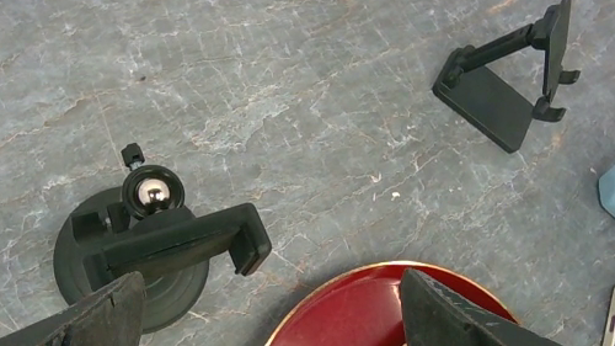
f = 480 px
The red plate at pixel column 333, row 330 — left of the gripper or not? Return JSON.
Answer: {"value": false}
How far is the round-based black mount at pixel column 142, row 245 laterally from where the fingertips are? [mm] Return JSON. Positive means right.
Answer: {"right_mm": -50}
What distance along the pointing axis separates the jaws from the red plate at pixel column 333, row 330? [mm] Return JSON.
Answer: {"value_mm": 104}
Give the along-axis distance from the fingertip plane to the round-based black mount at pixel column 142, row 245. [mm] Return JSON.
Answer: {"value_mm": 30}
